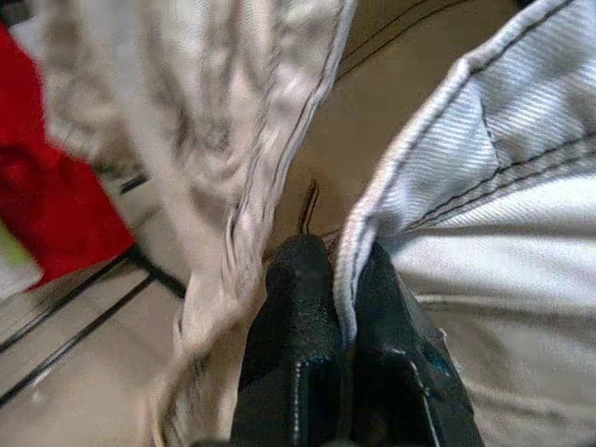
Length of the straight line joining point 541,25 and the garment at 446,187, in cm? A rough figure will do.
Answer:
3 cm
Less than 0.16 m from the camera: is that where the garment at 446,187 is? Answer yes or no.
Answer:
yes
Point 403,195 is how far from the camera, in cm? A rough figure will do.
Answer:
7 cm
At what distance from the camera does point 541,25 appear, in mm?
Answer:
65 mm
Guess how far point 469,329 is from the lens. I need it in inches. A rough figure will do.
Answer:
4 in
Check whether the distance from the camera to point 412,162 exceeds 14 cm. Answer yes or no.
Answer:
no
